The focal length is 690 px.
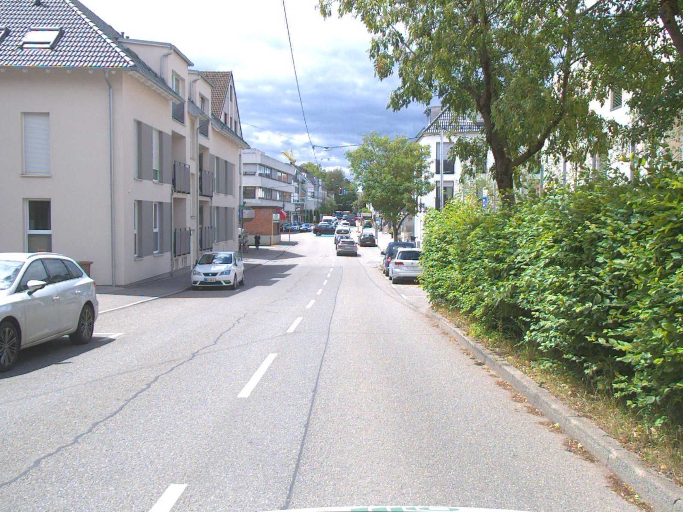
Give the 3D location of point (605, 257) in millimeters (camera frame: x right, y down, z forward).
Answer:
(2089, 13, 5368)

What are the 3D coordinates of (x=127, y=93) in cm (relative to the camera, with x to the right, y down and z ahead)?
(-773, -559, 2522)

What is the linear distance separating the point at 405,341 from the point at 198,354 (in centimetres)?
359

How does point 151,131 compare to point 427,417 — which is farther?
point 151,131

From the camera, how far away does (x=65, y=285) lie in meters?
10.8

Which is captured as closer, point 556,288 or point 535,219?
point 556,288

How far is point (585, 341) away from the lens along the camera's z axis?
659cm

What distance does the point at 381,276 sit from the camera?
3634 cm

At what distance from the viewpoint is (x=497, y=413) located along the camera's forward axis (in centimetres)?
655

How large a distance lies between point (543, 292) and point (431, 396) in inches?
70.3

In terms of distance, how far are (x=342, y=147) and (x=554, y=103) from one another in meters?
36.3

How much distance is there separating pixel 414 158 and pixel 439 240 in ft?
97.9

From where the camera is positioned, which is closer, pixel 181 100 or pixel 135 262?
pixel 135 262

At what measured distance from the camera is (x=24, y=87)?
24.4 meters

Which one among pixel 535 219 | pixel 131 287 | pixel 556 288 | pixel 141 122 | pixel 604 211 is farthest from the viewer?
pixel 141 122

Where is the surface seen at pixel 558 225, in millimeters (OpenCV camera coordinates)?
(2080, -274, 6531)

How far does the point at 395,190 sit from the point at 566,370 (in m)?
35.3

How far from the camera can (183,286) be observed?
2695 cm

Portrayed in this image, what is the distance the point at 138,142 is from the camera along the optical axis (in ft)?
88.9

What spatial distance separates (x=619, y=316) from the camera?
4814 mm

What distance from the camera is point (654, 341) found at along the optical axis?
458 centimetres

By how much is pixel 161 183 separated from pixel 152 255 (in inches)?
126

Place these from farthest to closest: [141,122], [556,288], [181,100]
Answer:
[181,100] → [141,122] → [556,288]
